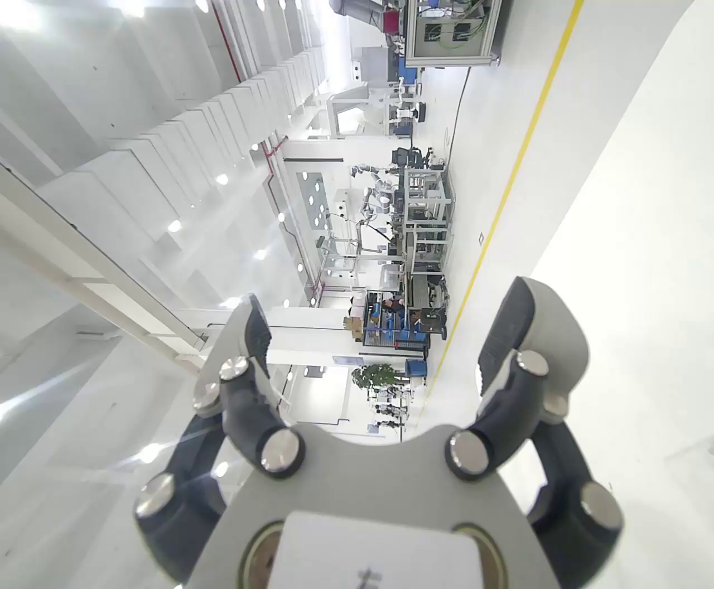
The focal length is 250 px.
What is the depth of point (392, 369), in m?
5.579
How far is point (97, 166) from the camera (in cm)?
259.6
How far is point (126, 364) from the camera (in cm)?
403.4
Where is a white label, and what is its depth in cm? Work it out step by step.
Pixel: (321, 551)
Edge pixels: (278, 550), (477, 550)
Size in the image = 477 - 278 = 199 px
True size ≈ 3.5 cm
Distance from the camera = focal length * true size / size in the image = 250 * 3.5 / 199 = 4.4 cm
